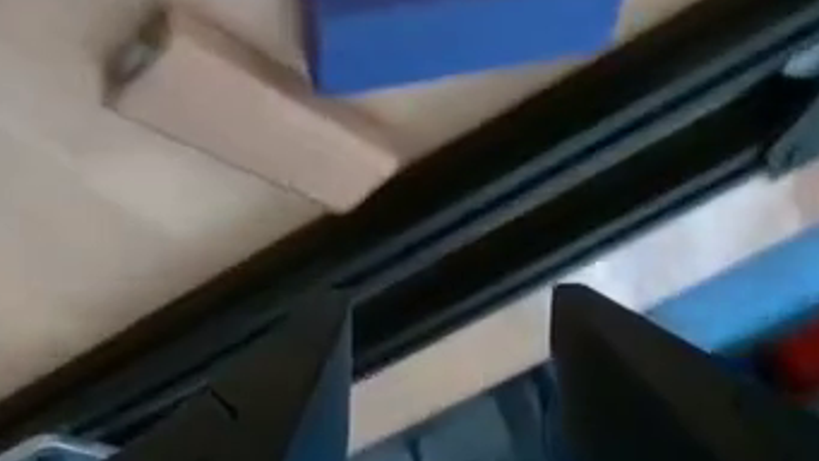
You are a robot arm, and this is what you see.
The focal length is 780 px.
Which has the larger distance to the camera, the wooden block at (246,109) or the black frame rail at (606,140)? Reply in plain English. When the wooden block at (246,109) and the black frame rail at (606,140) are compared by camera distance, the farther is the black frame rail.
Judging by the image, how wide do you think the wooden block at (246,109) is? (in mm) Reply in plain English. The true width of the wooden block at (246,109) is 29 millimetres.
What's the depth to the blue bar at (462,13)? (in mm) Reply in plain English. Looking through the camera, the blue bar at (462,13) is about 177 millimetres away.
